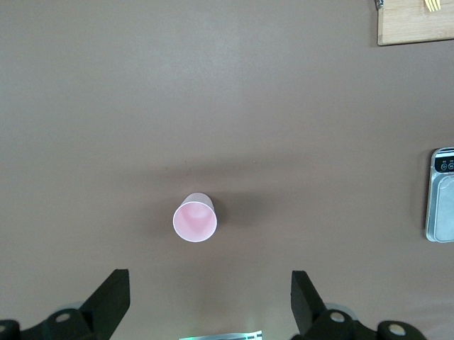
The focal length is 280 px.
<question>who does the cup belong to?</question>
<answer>can't tell from the photo</answer>
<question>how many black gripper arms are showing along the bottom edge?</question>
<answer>two of them</answer>
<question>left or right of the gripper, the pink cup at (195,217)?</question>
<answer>left</answer>
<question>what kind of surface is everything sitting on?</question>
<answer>it's a plain, smooth greyish-beige surface.</answer>
